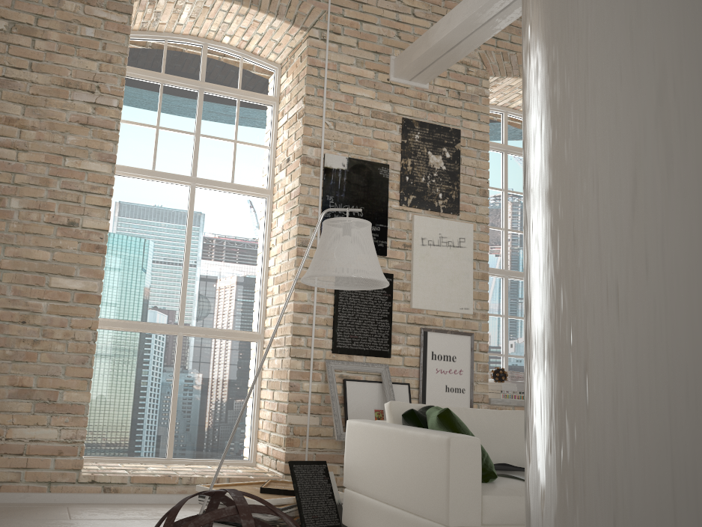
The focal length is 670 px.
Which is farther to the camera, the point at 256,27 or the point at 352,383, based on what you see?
the point at 256,27

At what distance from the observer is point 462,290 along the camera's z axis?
5.77 meters

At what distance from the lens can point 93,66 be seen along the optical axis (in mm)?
4672

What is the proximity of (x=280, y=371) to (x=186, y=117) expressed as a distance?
7.66 ft

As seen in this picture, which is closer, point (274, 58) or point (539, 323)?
point (539, 323)

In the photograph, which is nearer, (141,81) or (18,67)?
(18,67)

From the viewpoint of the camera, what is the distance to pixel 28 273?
428 centimetres

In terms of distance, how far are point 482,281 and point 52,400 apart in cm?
360

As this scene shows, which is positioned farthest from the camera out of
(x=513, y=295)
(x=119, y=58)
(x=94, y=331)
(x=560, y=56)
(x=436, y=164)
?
(x=513, y=295)

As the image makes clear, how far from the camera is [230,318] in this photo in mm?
5578

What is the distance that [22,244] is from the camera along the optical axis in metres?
4.29

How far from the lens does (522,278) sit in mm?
6958

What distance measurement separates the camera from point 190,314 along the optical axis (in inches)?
214

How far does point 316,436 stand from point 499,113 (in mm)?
4001

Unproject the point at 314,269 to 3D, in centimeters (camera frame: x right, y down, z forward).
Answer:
(-18, 3, 330)

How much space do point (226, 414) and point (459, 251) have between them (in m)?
2.39

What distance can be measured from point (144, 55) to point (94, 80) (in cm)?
102

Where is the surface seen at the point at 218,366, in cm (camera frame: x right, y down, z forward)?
(-110, 86, 547)

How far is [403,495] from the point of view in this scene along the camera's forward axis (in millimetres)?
3367

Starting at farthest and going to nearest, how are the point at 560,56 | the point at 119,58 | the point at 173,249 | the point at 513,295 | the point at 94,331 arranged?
the point at 513,295, the point at 173,249, the point at 119,58, the point at 94,331, the point at 560,56

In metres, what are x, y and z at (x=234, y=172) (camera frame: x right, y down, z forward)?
(-1.02, -0.80, 5.78)

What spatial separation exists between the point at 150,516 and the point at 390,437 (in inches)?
64.0

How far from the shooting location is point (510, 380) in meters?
6.39
